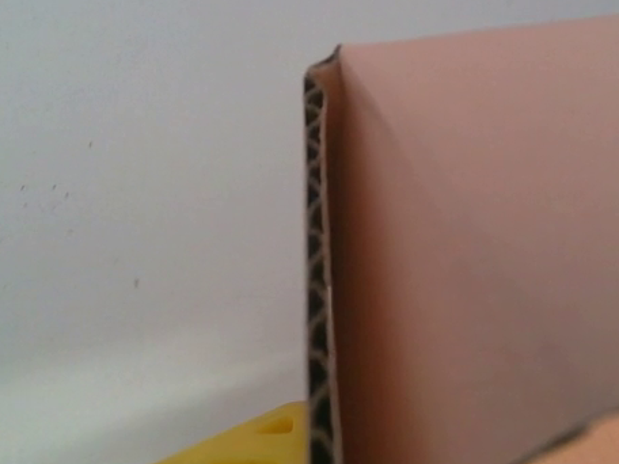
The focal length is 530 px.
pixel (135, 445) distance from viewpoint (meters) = 0.168
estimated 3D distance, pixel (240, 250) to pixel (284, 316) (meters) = 0.028
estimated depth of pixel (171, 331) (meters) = 0.177
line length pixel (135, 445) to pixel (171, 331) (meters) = 0.037
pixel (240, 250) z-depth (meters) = 0.186
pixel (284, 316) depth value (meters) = 0.184
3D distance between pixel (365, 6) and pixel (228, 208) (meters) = 0.101
